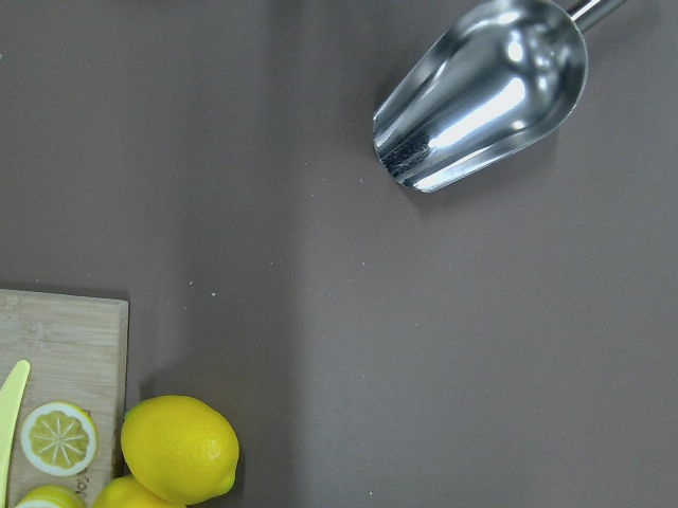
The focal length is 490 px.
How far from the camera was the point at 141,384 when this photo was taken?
1.288ft

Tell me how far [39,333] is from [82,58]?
0.706 ft

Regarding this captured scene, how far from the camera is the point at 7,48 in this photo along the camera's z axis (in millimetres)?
379

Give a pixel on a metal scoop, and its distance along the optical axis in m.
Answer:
[482,92], 0.344 m

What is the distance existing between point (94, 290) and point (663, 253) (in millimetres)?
445

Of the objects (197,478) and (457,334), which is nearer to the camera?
(197,478)

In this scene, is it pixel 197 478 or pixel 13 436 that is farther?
pixel 13 436

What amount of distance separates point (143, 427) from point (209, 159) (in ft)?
0.664

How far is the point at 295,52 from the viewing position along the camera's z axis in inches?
14.70

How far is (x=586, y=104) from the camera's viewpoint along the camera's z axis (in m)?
0.370

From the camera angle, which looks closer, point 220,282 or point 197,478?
point 197,478

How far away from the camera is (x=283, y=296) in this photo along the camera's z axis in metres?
0.386

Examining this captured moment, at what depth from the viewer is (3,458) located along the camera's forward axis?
1.236 feet

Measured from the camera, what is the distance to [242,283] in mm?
386

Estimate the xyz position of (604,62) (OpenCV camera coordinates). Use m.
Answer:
(0.199, -0.143, 0.367)

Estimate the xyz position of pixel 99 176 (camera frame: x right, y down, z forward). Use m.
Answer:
(-0.189, -0.060, 0.384)

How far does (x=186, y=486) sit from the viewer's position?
0.339 m

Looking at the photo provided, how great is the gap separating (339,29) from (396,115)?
0.083m
